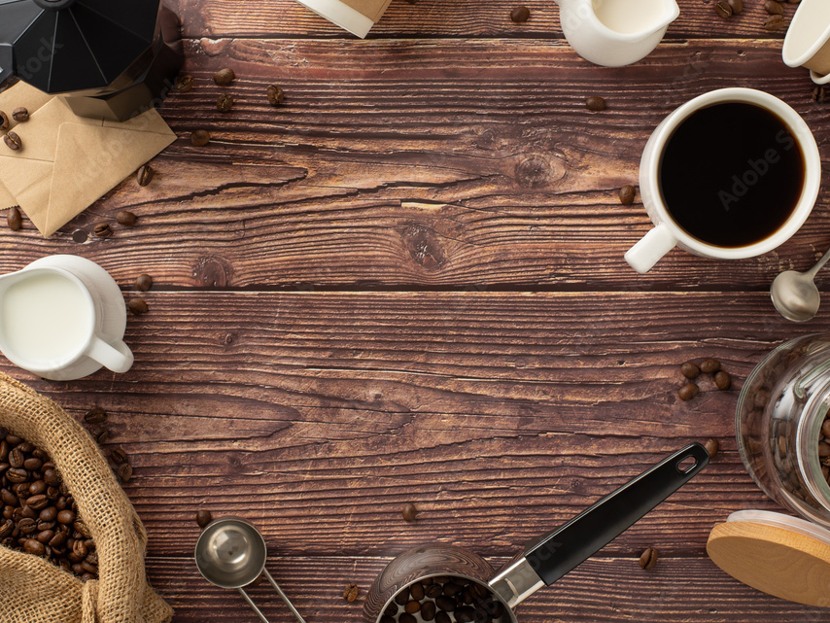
What's the z-distance of the white coffee cup at 666,221 from the camera? No need to be exact. Reply in plain English. The white coffee cup at 666,221 lies at roughly 15 inches from the camera.
At what distance from the camera does the kraft paper envelope at 73,160 appear? No need to be exact. Reply in plain English. The z-distance from the camera to the kraft paper envelope at 73,160 is 16 inches.
Distance of the spot at pixel 443,79 from the lens? No need to be exact. Reply in plain English. The depth of the spot at pixel 443,79 is 17 inches.
Using depth, how far is the kraft paper envelope at 73,160 from the white coffee cup at 666,221? No need to be exact. Reply in plain English. Taking depth into account, the kraft paper envelope at 73,160 and the white coffee cup at 666,221 are 12 inches apart.
Can you tell how far the spot at pixel 798,357 is from the camera? No need to be exact. Reply in plain English. Measured from the camera, the spot at pixel 798,357 is 16 inches away.
Could you work out the distance between the spot at pixel 273,433 and the spot at pixel 443,79? No need to be exact. Reply in plain English. A straight line from the spot at pixel 273,433 to the spot at pixel 443,79 would be 8 inches long.
How far is the spot at pixel 273,433 from where the picture was taken? No need to be exact. Reply in plain English. The camera sees the spot at pixel 273,433 at a depth of 17 inches.
Compute the norm of the vector from the spot at pixel 798,357 to the spot at pixel 498,49. No need to be exact. Reply in plain English. The distance separating the spot at pixel 798,357 and the spot at pixel 498,49 is roughly 9 inches.
